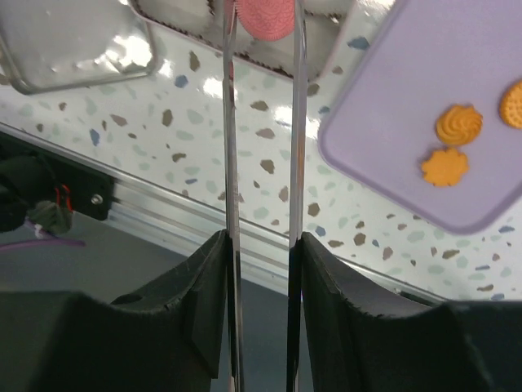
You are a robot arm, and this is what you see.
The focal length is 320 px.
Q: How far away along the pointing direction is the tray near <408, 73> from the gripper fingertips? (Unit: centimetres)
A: 20.9
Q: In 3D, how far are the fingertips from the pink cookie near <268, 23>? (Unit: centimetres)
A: 12.9
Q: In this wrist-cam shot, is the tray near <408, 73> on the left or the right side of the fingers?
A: right
